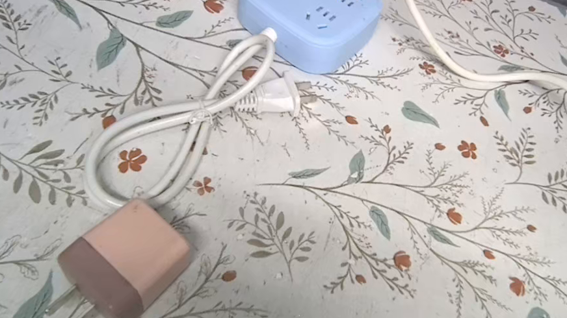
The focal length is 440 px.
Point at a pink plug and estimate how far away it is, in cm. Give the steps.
Location: (125, 261)
Opposite edges: (78, 239), (147, 307)
Apparent span = √((147 − 78)² + (307 − 239)²) = 97 px
Real span ≈ 4.4 cm
Distance from the camera = focal length × real span / apparent span = 440 × 4.4 / 97 = 20.0 cm
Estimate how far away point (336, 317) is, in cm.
24.3
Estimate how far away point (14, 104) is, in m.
0.267
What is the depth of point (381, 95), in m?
0.347
